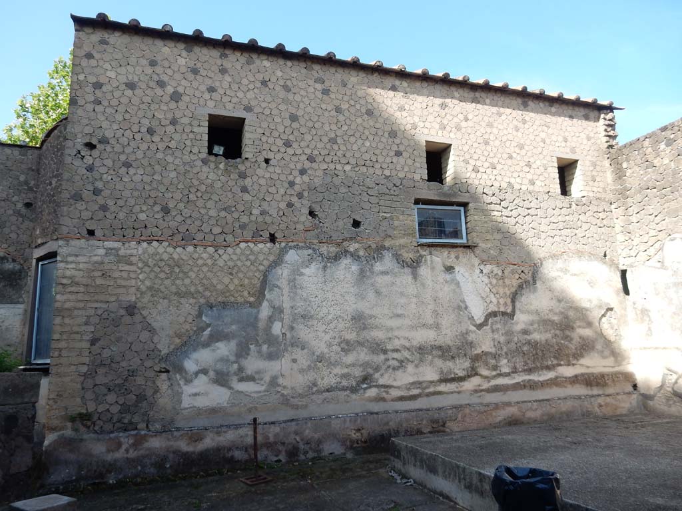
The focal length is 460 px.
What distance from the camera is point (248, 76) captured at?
20.8ft

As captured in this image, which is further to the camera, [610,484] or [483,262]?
[483,262]

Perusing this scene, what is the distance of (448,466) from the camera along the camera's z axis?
165 inches

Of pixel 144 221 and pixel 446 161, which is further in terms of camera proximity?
pixel 446 161

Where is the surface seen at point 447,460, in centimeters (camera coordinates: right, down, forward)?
(97, 187, 423)

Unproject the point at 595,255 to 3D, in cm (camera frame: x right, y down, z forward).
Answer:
(417, 1, 761)

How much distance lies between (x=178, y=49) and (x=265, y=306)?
355cm

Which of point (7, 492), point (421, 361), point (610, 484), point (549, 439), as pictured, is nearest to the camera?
point (610, 484)

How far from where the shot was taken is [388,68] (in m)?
6.95

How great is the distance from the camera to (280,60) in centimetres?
653

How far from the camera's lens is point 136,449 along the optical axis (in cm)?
495

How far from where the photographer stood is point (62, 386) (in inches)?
194

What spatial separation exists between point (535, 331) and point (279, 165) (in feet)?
14.7

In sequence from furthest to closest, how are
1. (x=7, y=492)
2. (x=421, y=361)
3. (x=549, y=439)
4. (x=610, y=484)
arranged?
(x=421, y=361) > (x=549, y=439) > (x=7, y=492) > (x=610, y=484)

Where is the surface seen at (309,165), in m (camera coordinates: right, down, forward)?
(-0.44, -1.25, 6.40)

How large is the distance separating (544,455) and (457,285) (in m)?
2.76

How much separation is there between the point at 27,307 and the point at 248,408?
3510 mm

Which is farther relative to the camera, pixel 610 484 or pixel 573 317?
pixel 573 317

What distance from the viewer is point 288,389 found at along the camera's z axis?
5.66 meters

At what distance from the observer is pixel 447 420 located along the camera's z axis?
6180 millimetres

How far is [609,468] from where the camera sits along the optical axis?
3834 mm

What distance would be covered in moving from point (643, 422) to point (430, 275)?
11.1 feet

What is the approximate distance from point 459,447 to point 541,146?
5.28 m
